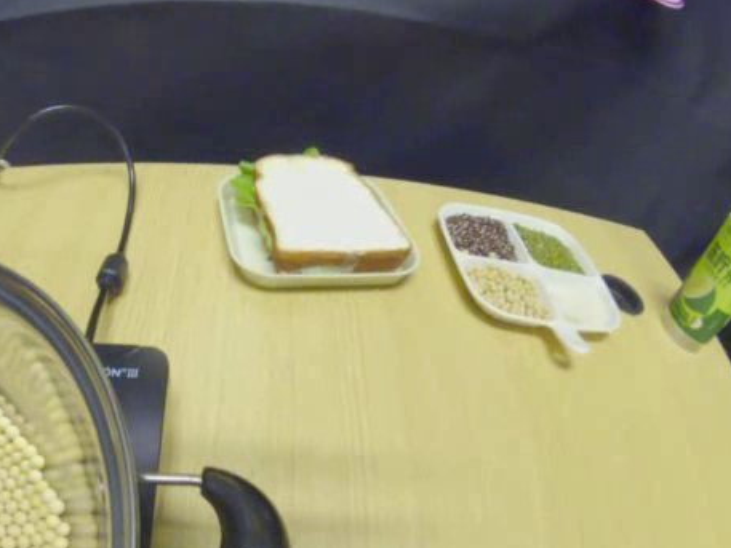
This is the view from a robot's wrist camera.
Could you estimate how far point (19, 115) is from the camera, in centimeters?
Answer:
48.7 centimeters from the camera.
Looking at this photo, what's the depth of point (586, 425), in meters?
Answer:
It's 0.351 meters away.
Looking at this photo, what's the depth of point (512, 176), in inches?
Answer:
Depth: 28.6 inches.
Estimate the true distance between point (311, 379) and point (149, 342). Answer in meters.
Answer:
About 0.110 meters, straight-line.
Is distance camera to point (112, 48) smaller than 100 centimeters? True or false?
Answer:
True
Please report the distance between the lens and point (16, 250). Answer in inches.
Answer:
Around 13.7 inches.
